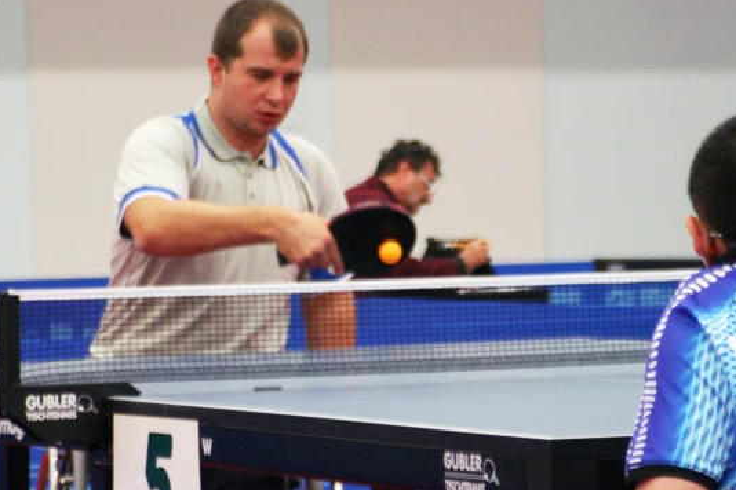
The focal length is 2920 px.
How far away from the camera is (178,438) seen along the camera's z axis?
400 cm

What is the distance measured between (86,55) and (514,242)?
3.50m

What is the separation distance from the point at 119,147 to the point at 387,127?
2.01 m

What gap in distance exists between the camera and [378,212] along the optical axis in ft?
16.9

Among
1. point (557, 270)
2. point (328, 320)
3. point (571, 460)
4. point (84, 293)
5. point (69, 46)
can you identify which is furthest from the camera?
point (69, 46)

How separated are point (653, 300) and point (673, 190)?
12.5 meters

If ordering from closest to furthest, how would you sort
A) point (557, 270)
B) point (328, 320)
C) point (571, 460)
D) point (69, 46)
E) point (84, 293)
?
point (571, 460)
point (84, 293)
point (328, 320)
point (557, 270)
point (69, 46)

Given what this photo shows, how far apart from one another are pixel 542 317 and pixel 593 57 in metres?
13.3

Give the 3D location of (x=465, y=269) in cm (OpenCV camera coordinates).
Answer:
(37, 9, 1125)

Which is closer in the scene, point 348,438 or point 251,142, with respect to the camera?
point 348,438

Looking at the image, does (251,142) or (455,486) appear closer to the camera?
(455,486)

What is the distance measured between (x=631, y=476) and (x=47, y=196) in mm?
16528

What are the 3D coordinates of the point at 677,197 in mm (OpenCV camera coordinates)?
(2301, -354, 21683)

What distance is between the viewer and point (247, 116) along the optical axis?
5.69 metres

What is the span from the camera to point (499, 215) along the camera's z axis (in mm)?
20773

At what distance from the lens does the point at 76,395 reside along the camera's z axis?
430cm

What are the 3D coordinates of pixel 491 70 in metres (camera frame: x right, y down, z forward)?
(0.87, -1.23, 20.65)

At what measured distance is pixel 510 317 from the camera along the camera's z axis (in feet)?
27.0

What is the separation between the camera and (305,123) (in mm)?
19785

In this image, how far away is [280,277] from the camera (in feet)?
19.4

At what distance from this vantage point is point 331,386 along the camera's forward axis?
15.7 feet

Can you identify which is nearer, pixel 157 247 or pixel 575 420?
pixel 575 420
